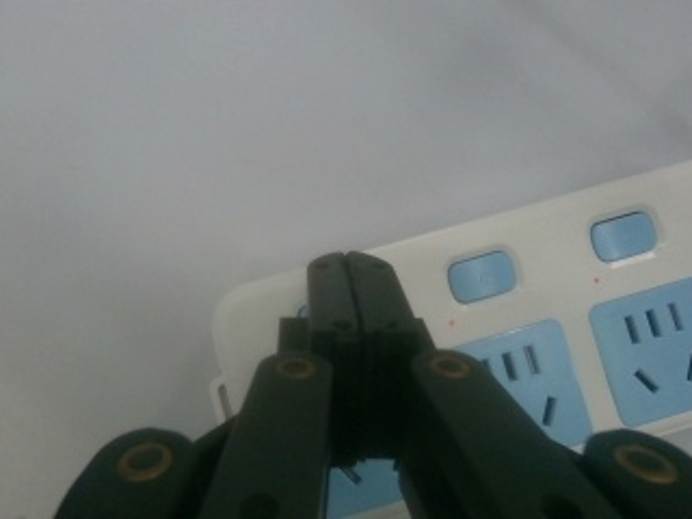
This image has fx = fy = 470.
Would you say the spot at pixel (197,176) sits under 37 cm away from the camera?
yes
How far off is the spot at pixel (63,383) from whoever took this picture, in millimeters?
Roughly 144 mm from the viewpoint.
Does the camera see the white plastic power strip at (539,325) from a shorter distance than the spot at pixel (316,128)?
yes
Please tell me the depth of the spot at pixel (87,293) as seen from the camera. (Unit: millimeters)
Roughly 147 mm.
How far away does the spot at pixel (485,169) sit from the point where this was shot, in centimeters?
Somewhere near 16.7 cm.
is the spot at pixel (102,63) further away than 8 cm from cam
yes
